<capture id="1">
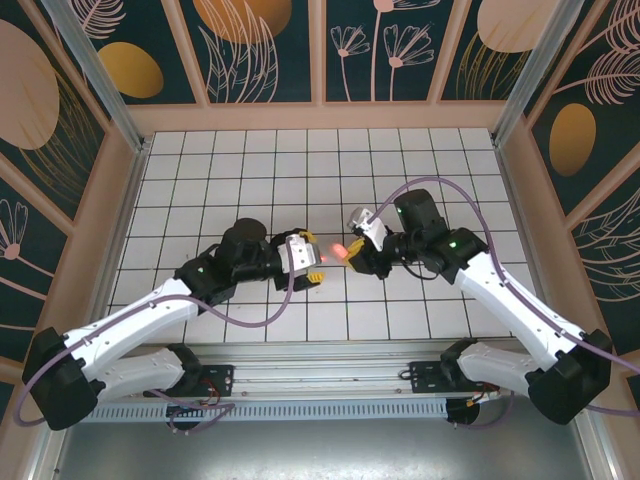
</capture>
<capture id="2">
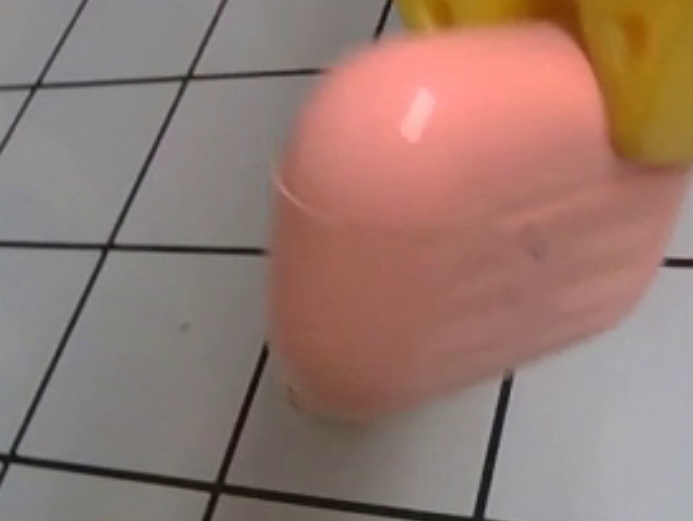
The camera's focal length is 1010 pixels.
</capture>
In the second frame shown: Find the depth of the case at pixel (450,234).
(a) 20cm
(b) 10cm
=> b
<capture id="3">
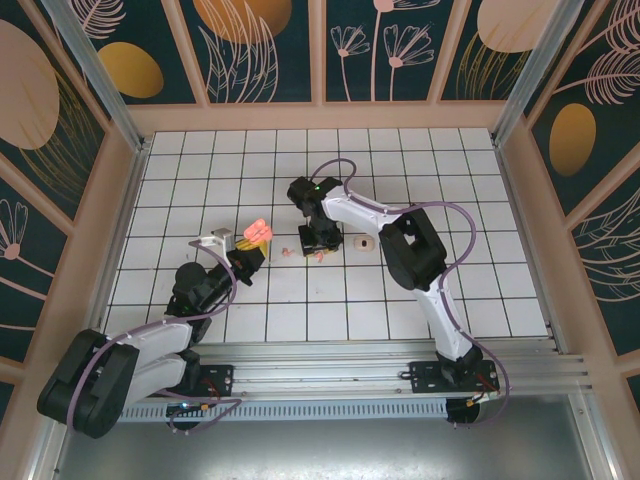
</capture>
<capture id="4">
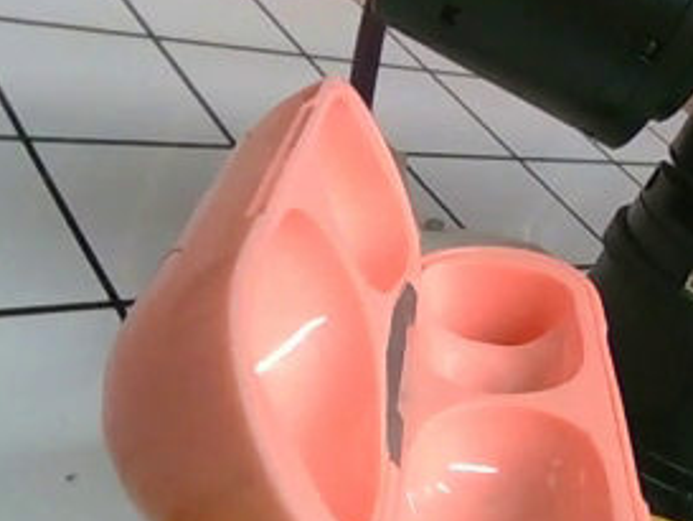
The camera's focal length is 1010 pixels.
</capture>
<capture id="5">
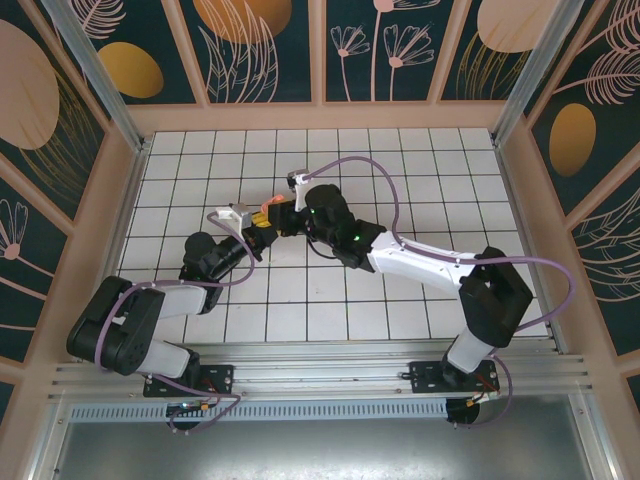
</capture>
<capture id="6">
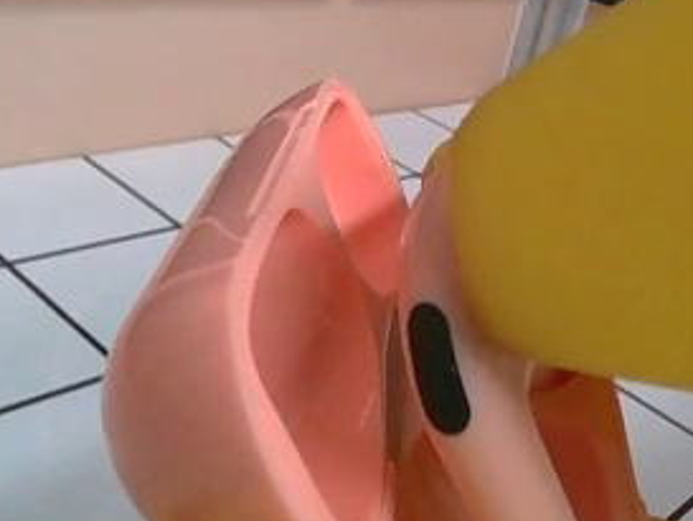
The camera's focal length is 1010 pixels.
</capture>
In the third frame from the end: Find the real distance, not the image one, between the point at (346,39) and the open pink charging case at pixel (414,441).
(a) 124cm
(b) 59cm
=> b
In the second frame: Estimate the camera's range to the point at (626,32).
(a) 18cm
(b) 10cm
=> b
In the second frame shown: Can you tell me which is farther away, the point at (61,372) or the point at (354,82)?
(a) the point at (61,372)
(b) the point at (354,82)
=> a
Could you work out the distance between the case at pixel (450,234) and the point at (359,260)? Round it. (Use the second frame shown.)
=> 1cm.
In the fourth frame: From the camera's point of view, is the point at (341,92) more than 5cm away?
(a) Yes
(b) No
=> a
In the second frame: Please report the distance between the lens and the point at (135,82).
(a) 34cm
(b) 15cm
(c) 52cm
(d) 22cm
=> c
